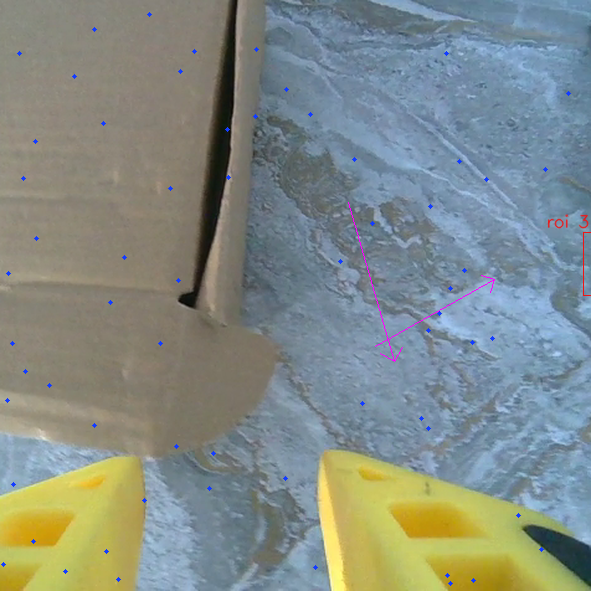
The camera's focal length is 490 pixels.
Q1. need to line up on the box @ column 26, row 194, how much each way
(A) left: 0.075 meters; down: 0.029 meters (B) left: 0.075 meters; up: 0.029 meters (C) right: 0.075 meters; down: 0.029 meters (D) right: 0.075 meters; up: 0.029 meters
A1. B

